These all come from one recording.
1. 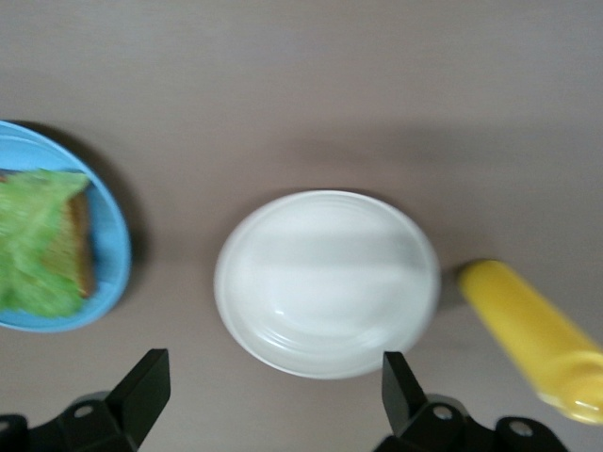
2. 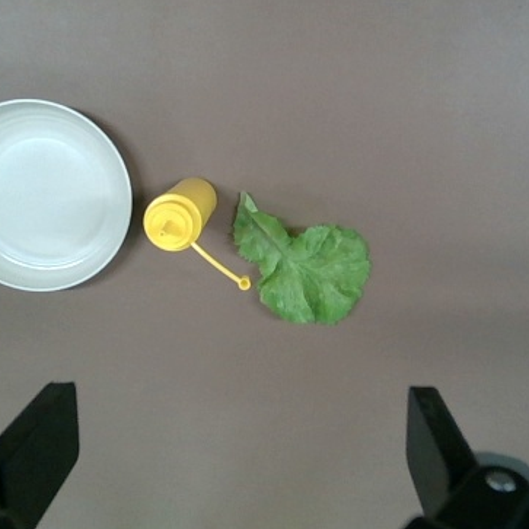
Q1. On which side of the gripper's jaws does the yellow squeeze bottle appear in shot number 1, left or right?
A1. Right.

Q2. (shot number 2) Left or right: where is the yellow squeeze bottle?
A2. Left.

